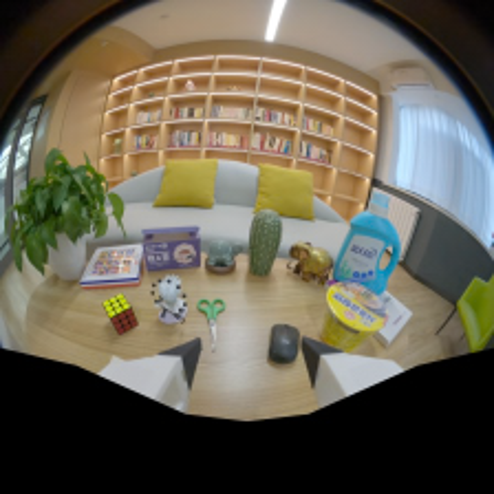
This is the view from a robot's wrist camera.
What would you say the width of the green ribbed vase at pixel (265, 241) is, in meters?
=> 0.08 m wide.
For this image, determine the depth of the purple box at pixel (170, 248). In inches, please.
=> Around 20 in.
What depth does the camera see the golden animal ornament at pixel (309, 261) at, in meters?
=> The depth is 0.54 m.
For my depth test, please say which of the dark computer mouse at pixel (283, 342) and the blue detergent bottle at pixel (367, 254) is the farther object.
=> Looks like the blue detergent bottle.
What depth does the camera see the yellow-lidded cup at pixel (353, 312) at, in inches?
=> That's 12 in.
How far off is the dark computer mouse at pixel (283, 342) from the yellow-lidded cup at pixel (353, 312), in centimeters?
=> Estimated: 15 cm.
